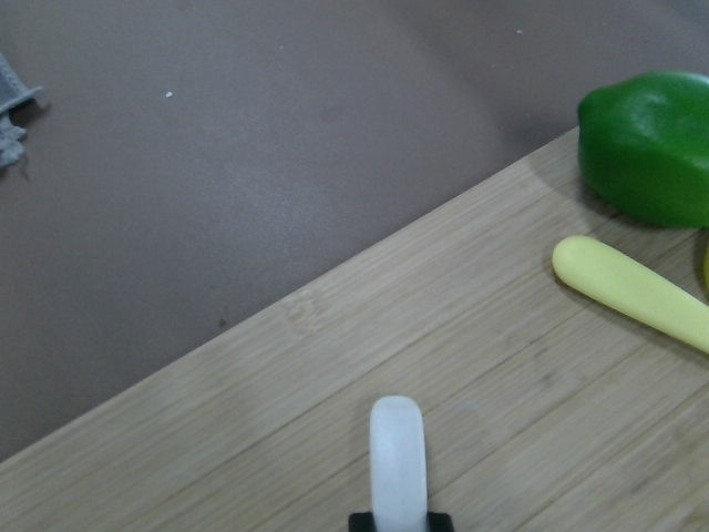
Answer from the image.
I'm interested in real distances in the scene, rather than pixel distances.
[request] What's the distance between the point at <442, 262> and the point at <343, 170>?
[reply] 0.068 metres
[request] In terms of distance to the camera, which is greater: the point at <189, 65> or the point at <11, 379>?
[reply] The point at <189, 65>
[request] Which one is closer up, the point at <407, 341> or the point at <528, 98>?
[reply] The point at <407, 341>
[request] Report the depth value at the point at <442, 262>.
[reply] 0.201 metres
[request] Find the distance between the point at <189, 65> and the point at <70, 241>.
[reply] 0.107 metres
